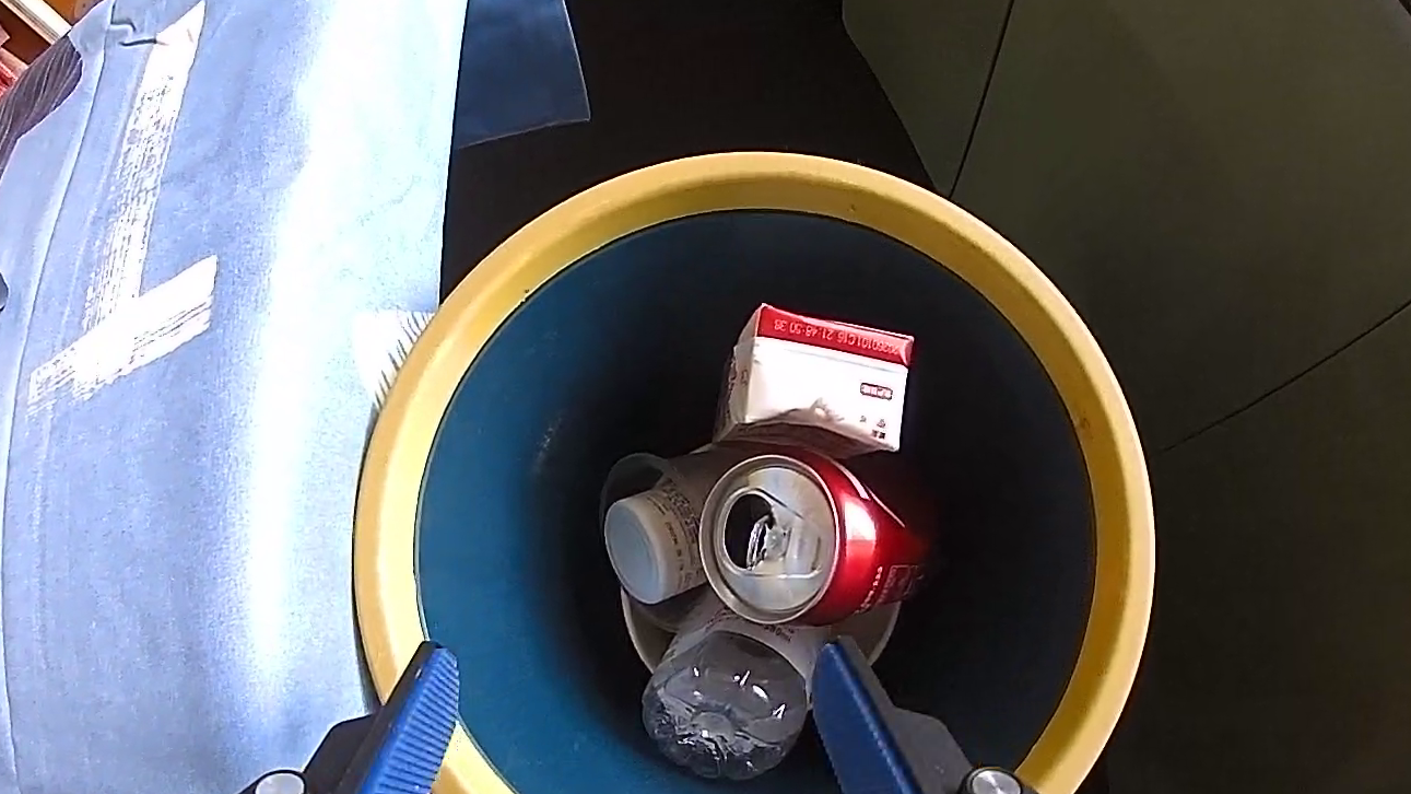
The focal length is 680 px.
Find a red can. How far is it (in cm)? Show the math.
Location: (799, 541)
Edges: (815, 453), (815, 623)
Span in pixels = 623 - 453 = 170 px
Physical span ≈ 5.4 cm
Distance from the camera = focal length × physical span / span in pixels = 680 × 5.4 / 170 = 21.6 cm
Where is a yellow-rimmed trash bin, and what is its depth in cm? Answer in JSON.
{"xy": [580, 349], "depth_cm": 24.4}
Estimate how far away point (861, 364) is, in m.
0.193
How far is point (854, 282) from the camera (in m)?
0.210
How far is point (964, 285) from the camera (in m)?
0.185
